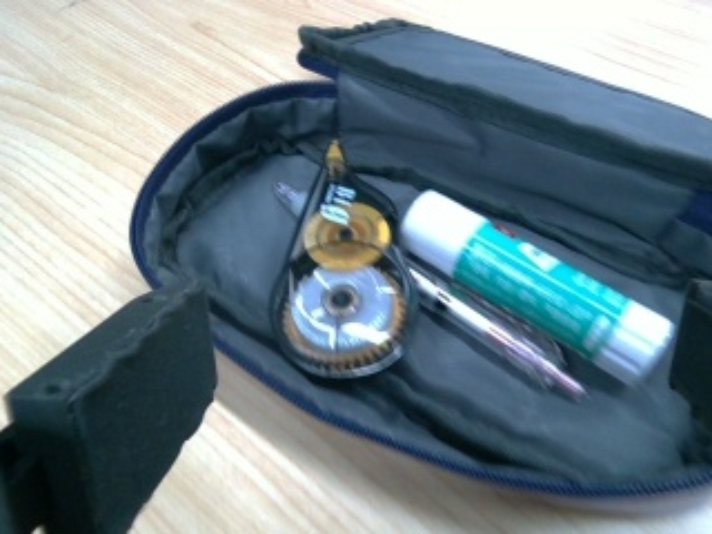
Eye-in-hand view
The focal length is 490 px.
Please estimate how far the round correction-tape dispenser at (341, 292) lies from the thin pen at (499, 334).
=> 58 millimetres
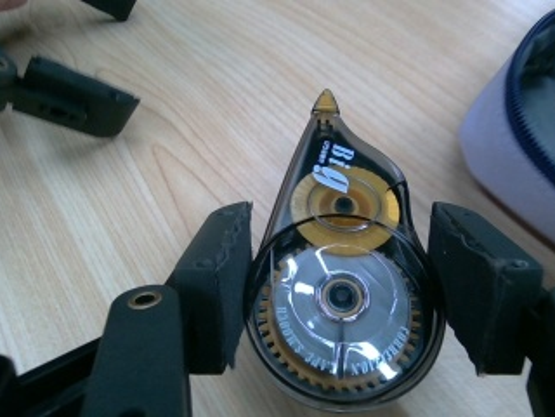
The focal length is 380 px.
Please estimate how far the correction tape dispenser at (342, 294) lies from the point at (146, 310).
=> 39 millimetres
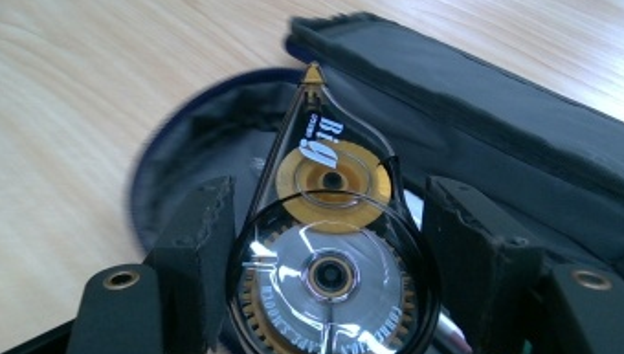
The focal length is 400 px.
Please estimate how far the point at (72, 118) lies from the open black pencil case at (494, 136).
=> 217 millimetres
